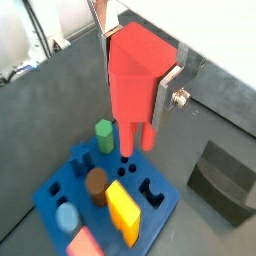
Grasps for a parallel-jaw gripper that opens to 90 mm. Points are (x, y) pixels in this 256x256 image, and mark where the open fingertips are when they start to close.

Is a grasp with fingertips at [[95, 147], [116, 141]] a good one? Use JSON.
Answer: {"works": true}

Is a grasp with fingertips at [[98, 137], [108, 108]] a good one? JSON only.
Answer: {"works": false, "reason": "finger_hits_object"}

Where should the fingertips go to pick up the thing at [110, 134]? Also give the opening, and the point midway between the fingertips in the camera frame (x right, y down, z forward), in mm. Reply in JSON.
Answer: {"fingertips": [[93, 142], [117, 136]], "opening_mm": 59, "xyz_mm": [-47, 18, 382]}

